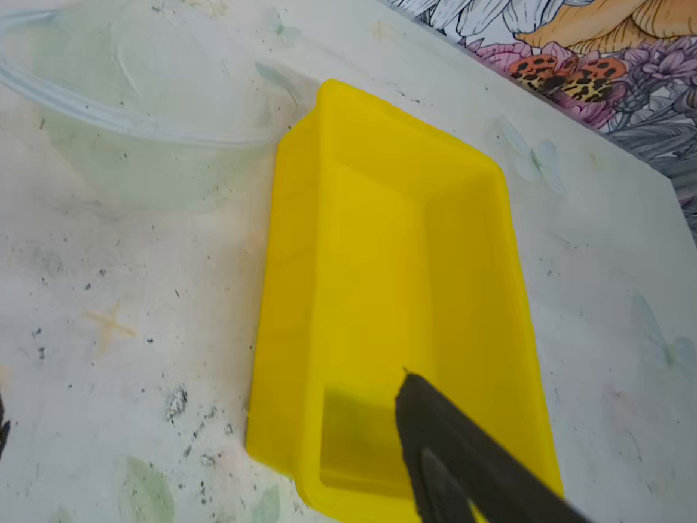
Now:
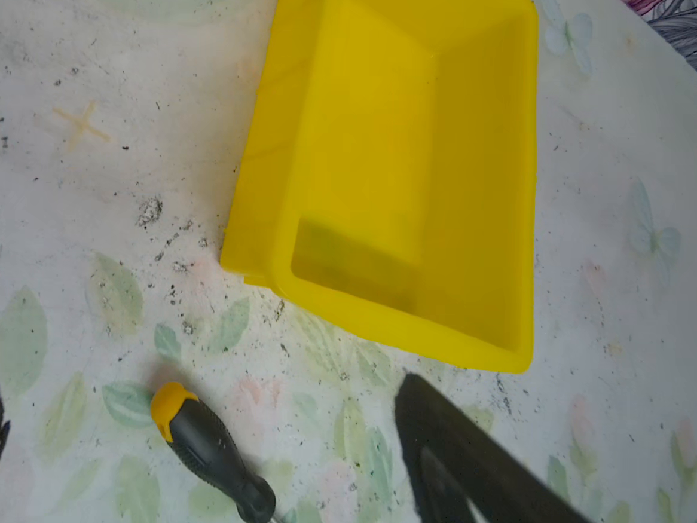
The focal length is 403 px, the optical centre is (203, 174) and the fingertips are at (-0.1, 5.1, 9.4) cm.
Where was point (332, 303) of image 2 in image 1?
[366, 512]
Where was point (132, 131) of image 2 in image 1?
[155, 323]
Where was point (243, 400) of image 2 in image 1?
out of view
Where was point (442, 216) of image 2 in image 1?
[454, 369]
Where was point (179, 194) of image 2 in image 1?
[201, 380]
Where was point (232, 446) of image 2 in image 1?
out of view
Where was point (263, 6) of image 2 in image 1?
[262, 182]
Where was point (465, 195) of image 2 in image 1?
[472, 349]
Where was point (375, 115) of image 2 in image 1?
[375, 270]
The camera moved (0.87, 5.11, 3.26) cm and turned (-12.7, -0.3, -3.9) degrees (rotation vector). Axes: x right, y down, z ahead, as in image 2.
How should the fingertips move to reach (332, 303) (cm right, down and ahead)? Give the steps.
Same point in image 1: (366, 512)
Lens distortion: small, but non-square pixels can throw off triangulation
Depth by eye: about 18.2 cm
Right of the camera: about 5.8 cm
Down from the camera: about 5.5 cm
From the fingertips = (right, down, depth) - fingertips = (5.8, 5.5, 18.2) - (-0.1, 5.1, 9.4) = (5.9, 0.4, 8.8) cm
Is that point where the fingertips would close? no
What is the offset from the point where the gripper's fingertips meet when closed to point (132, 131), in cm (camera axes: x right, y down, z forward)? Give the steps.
Same point in image 1: (155, 323)
Lens distortion: small, but non-square pixels can throw off triangulation
Depth by eye: about 23.4 cm
Right of the camera: about -4.1 cm
Down from the camera: about -2.3 cm
From the fingertips = (right, down, depth) - fingertips = (-4.1, -2.3, 23.4) - (-0.1, 5.1, 9.4) = (-4.0, -7.4, 14.0) cm
Is that point where the fingertips would close? no
